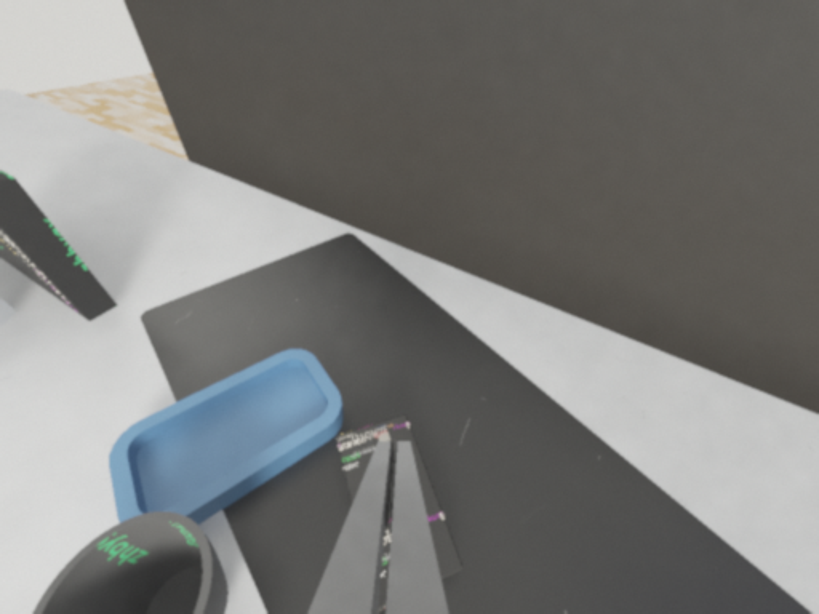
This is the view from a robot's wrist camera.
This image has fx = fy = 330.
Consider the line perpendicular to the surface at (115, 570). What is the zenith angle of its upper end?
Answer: 79°.
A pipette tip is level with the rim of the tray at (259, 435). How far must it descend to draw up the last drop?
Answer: 0.011 m.
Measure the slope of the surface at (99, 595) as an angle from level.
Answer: 79°.
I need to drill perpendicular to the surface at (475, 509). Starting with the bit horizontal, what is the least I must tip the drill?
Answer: 90°.
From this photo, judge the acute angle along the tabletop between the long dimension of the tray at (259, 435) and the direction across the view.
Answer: 37°.
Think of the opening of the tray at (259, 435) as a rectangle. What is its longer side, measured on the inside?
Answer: 0.109 m.
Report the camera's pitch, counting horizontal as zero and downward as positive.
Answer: 46°.
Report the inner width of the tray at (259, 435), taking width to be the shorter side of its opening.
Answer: 0.053 m.
